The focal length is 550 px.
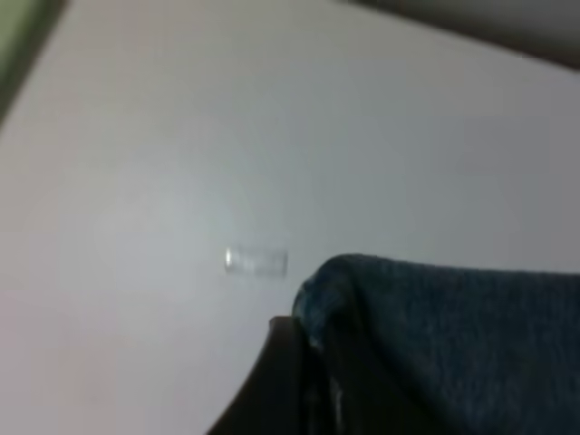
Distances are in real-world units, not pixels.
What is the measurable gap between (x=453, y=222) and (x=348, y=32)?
0.11 m

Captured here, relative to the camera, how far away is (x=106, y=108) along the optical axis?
28.2 centimetres

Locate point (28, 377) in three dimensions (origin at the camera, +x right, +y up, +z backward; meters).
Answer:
(-0.121, -0.073, -0.257)

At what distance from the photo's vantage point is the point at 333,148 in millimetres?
262

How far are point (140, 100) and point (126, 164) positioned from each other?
0.112 ft

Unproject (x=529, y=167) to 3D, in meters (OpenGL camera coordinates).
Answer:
(0.107, 0.023, -0.250)

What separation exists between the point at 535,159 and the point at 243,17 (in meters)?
0.16

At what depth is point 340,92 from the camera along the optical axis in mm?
268

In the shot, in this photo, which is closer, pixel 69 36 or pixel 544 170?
pixel 544 170

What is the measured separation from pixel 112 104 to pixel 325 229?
127 mm

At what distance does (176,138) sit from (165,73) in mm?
36

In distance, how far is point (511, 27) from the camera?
0.27 m

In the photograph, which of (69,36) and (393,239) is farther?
(69,36)

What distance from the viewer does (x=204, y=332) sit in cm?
24.9

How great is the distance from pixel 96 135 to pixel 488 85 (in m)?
0.19

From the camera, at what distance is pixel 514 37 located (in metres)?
0.27

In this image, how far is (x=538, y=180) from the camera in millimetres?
248

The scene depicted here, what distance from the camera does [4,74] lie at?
289 millimetres

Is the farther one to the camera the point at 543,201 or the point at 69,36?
the point at 69,36

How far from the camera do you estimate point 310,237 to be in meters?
0.25

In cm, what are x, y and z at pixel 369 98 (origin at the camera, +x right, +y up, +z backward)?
(3.7, 5.8, -26.5)
